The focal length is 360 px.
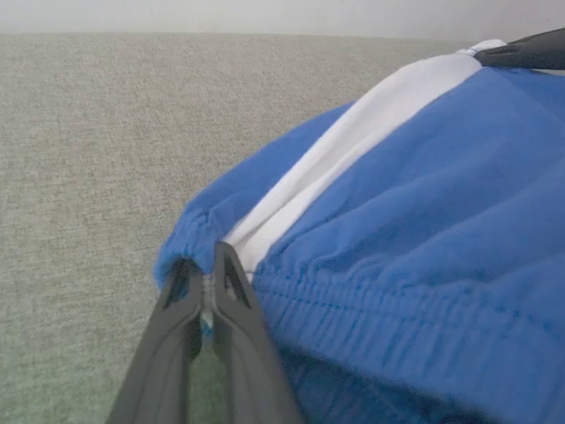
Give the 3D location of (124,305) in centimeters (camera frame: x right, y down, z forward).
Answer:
(-4.4, 2.6, 9.5)

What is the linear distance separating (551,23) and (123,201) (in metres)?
0.644

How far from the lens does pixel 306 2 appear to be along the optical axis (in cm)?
37.1

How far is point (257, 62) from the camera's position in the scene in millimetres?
210

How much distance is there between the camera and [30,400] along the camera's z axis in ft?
0.248

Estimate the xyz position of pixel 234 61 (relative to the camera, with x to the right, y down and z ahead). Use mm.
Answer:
(-28, -89, 207)

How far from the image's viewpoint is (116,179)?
0.405 feet

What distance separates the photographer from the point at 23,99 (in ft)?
0.450

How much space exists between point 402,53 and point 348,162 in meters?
0.143

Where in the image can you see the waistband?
(412,329)

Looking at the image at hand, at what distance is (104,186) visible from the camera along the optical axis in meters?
0.120

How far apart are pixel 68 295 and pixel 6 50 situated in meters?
0.147

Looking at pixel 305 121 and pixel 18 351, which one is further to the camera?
pixel 305 121

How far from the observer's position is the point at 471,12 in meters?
0.465

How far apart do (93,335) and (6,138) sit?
0.292ft

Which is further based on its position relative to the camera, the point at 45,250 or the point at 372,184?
the point at 372,184

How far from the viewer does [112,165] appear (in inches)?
5.02

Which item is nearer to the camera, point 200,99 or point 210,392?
point 210,392
